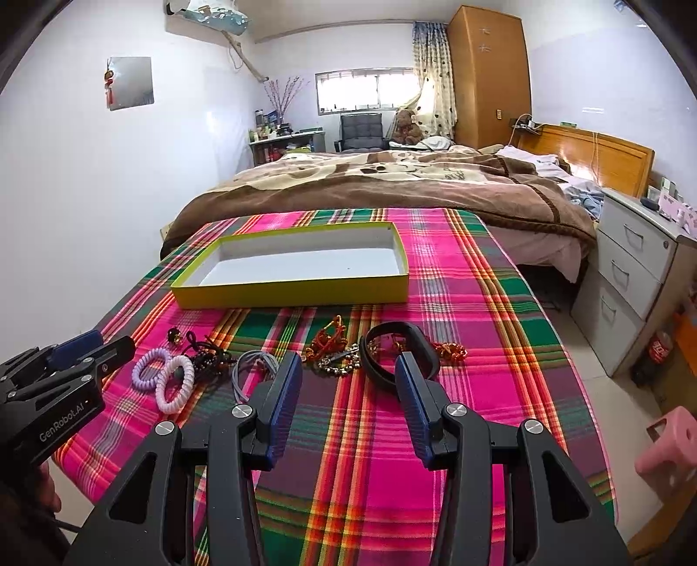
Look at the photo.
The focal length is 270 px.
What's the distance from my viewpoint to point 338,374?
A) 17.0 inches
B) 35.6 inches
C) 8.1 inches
C
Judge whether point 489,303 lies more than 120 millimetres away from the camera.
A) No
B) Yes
B
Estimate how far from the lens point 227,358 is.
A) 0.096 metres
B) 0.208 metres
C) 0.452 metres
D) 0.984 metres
B
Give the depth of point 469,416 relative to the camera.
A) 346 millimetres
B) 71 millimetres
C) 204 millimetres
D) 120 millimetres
B
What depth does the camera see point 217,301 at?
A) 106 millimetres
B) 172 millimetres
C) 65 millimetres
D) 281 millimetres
D
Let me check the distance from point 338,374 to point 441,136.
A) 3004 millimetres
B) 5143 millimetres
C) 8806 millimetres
A
